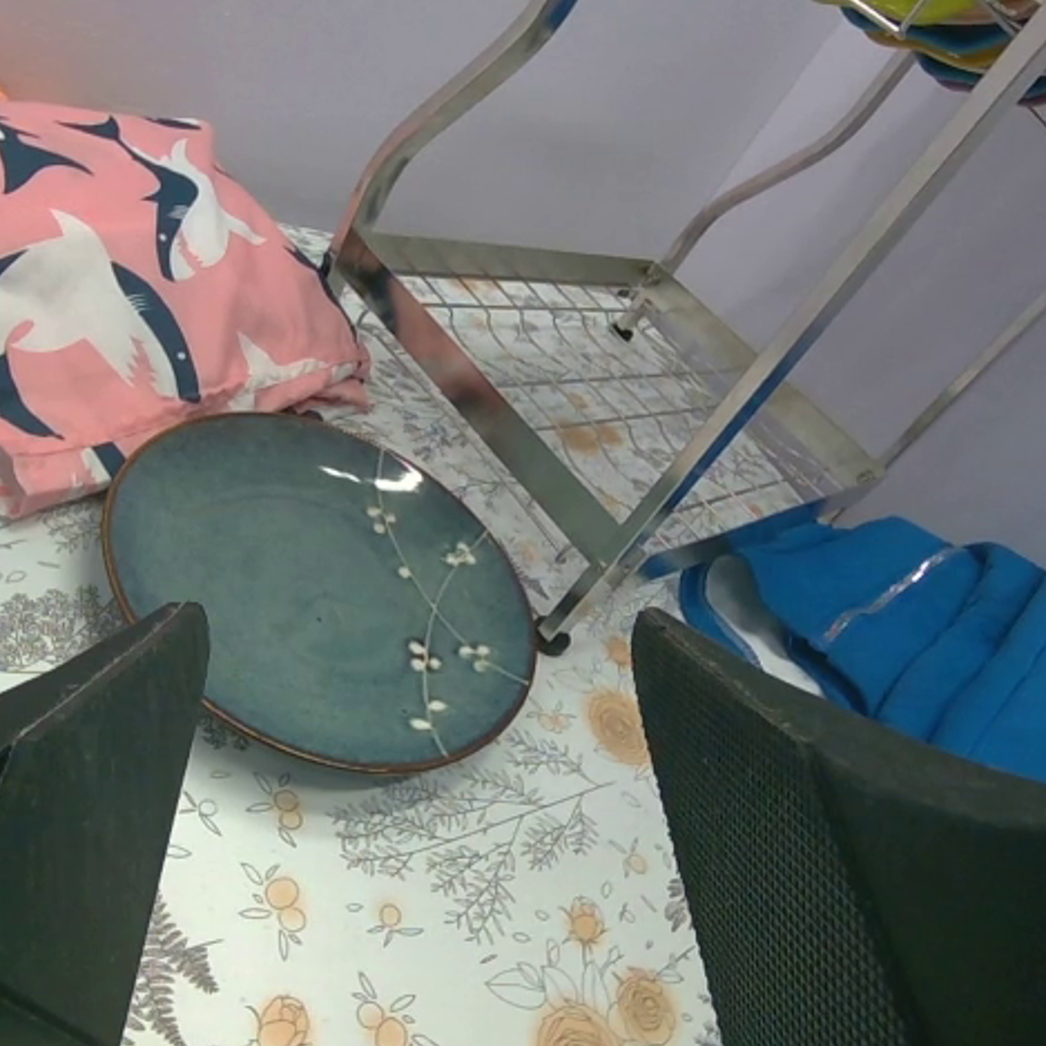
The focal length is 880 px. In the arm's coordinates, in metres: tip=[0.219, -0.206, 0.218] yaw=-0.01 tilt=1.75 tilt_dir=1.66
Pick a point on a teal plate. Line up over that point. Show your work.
Teal plate: pixel (366, 612)
Going straight down, the gripper lands at: (111, 1042)
Error right in the picture ≈ 0.063 m
Error up in the picture ≈ 0.198 m
Picture right, in the arm's axes = (cos(yaw), sin(yaw)) = (cos(-0.01), sin(-0.01)) = (1.000, -0.010)
Picture up, in the arm's axes = (-sin(yaw), cos(yaw)) = (0.010, 1.000)
Move = error right × picture right + error up × picture up = 0.063 × (1.000, -0.010) + 0.198 × (0.010, 1.000) = (0.065, 0.197) m
Target = tip + move = (0.219, -0.206) + (0.065, 0.197) = (0.284, -0.009) m
Distance to move = √(0.065² + 0.197²) = 0.207 m
Lined up before moving (within 0.02 m)? 0.207 ≥ 0.02, so no
